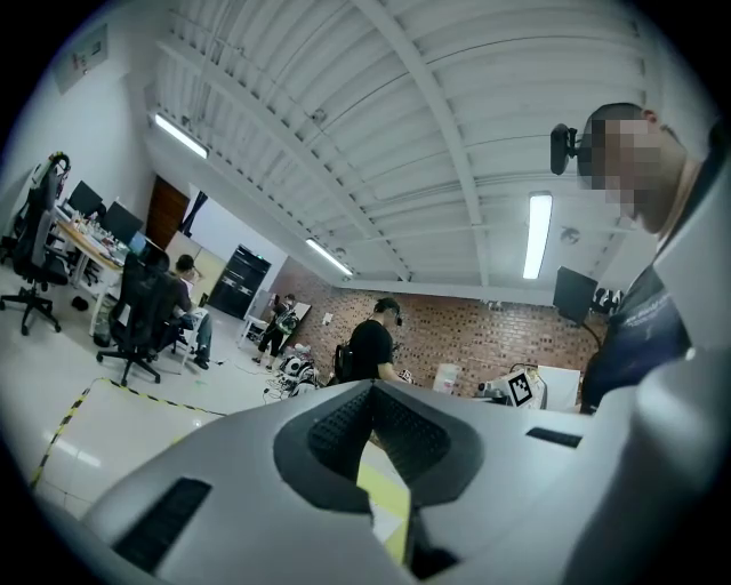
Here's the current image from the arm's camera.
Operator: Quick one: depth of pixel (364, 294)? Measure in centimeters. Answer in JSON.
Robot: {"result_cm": 395.7}
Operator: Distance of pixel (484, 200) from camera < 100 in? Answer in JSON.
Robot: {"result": true}
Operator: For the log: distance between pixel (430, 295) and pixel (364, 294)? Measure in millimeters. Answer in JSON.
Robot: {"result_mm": 1519}
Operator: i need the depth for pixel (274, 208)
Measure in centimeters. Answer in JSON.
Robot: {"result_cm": 284.5}
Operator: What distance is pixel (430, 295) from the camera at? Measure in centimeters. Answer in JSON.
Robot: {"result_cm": 301.6}
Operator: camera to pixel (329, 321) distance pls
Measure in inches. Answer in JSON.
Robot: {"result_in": 163.3}
